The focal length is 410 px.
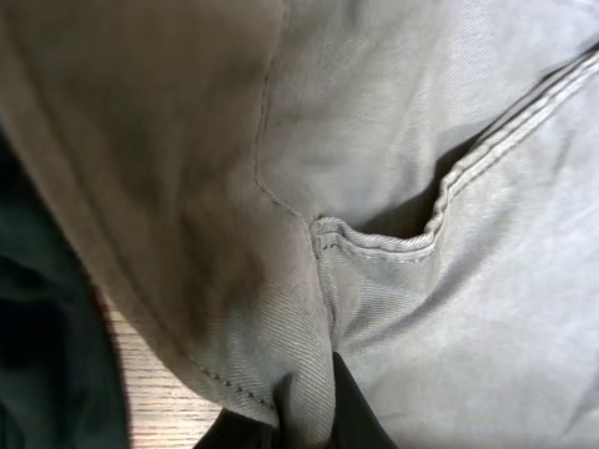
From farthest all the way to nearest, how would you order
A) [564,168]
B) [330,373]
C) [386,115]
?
1. [564,168]
2. [386,115]
3. [330,373]

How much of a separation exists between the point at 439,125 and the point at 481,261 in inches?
2.35

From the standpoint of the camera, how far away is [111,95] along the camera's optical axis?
125 mm

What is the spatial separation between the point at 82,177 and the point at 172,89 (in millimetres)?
39

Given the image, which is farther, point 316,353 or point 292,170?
point 292,170

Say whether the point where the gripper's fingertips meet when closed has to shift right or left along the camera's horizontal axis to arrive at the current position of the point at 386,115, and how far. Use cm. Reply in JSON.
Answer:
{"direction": "right", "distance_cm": 3.1}

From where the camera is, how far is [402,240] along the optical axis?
15.5 centimetres

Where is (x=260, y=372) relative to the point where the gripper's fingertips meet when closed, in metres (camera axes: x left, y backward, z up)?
(0.007, 0.016, 0.005)

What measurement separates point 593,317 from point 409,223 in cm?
10.8

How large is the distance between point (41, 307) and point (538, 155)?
20.5cm

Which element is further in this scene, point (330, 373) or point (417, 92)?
point (417, 92)

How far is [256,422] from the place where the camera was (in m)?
0.061

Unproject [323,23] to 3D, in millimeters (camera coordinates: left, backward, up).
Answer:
(-8, -135, 67)

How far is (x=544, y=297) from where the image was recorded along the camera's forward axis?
0.180m

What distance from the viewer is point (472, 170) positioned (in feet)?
0.519

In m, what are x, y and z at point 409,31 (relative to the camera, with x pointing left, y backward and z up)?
(-0.039, -0.141, 0.067)

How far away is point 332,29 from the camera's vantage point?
0.443 feet

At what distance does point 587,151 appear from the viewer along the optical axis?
0.170m

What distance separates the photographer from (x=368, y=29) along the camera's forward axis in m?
0.137

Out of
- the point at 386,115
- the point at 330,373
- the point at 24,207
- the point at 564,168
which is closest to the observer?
the point at 330,373

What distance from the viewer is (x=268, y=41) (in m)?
0.135

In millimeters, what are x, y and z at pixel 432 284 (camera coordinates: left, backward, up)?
(-54, -164, -25)

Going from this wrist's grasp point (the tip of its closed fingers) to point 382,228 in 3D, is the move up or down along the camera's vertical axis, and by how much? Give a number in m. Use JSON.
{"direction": "up", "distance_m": 0.032}

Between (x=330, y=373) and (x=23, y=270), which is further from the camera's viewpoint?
(x=23, y=270)

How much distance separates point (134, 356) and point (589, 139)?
219 millimetres

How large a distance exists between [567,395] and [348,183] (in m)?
0.151

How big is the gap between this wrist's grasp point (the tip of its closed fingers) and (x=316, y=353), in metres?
0.015
